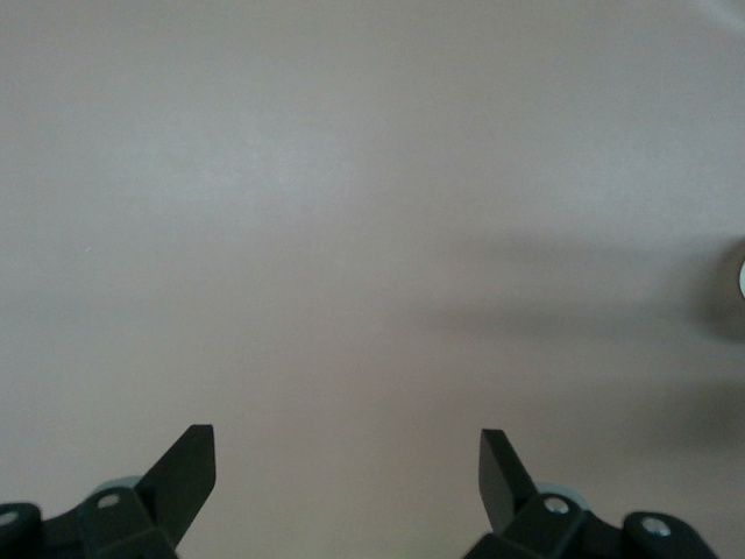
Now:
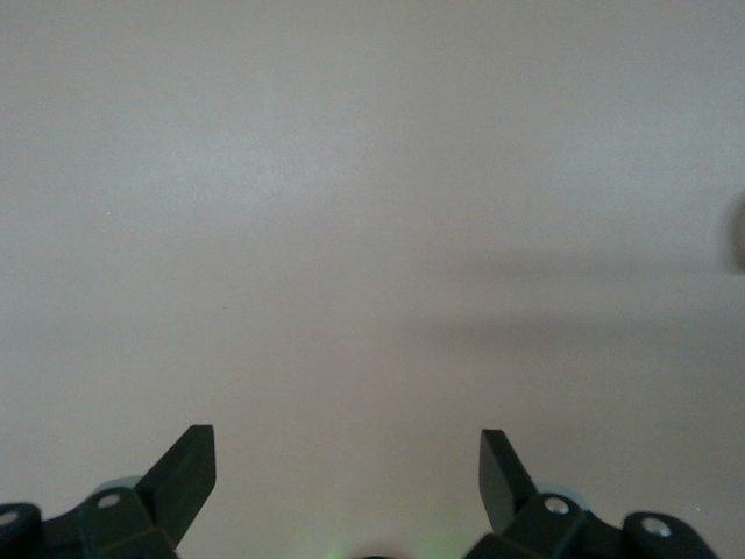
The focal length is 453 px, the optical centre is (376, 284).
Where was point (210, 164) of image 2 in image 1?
[191, 205]
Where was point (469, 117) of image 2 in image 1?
[455, 164]
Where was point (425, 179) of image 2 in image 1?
[409, 226]
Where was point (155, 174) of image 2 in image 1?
[135, 212]
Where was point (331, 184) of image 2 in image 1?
[313, 228]
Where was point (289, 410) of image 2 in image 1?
[267, 452]
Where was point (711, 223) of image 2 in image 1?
[697, 277]
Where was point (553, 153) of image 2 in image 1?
[540, 203]
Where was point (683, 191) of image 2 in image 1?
[670, 245]
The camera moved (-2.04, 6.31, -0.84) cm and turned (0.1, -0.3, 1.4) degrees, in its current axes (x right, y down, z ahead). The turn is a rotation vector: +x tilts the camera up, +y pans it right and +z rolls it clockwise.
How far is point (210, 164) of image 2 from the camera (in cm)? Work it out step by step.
Match in image 1: (191, 205)
Lens distortion: small
With the camera's turn undone = (191, 205) rotated by (-0.1, 0.3, -1.4) degrees = (192, 210)
Parallax in y = 210 - 164 = 46 px
Pixels from centre = 210 - 284 = -74 px
Depth = (focal length × move down - pixels from centre × move ahead) / parallax = (453 × 6.31 - (-74) × (-0.84)) / 46 = (2858.43 - 62.16) / 46 = 2796.27 / 46 = 60.8 cm
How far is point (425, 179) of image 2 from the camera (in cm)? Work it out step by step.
Match in image 1: (409, 226)
Lens distortion: small
With the camera's turn undone = (409, 226) rotated by (-0.1, 0.3, -1.4) degrees = (410, 226)
Parallax in y = 226 - 179 = 47 px
Pixels from centre = 226 - 284 = -58 px
Depth = (focal length × move down - pixels from centre × move ahead) / parallax = (453 × 6.31 - (-58) × (-0.84)) / 47 = (2858.43 - 48.72) / 47 = 2809.71 / 47 = 59.8 cm
